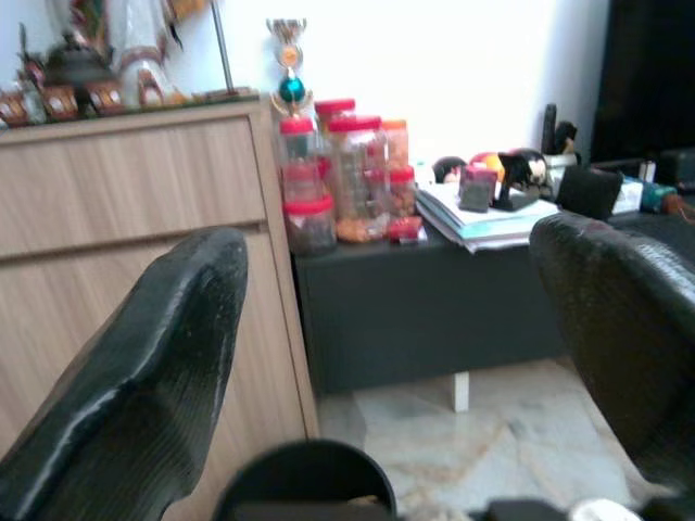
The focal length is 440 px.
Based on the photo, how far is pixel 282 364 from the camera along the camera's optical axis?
759 millimetres

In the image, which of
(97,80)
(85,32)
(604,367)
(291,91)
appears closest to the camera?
(604,367)

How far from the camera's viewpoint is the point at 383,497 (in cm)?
73.5

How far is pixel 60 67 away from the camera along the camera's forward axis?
0.643 metres

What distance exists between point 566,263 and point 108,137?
628mm

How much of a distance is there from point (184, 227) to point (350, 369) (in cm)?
49.5

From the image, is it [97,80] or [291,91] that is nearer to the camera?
[97,80]

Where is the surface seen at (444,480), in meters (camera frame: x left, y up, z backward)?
(-0.227, -0.526, -1.013)

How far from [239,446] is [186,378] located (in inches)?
33.20

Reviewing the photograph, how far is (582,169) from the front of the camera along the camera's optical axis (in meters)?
0.969

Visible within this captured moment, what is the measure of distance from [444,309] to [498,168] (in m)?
0.442

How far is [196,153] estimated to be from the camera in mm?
603

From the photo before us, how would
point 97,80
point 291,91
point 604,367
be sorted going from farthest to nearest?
point 291,91 → point 97,80 → point 604,367

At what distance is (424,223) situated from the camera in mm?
1008

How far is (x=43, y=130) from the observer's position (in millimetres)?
565

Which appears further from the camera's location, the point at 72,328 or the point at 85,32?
the point at 85,32

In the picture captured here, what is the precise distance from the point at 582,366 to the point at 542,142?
1.296m

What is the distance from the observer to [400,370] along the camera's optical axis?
974mm

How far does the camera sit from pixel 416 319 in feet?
3.053

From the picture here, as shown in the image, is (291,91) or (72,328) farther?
(291,91)

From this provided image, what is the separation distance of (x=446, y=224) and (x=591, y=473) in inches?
25.92

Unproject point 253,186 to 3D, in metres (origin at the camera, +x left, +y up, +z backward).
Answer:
(0.133, 0.096, -0.632)

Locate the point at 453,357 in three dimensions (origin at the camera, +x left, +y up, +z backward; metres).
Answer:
(-0.238, -0.233, -0.978)
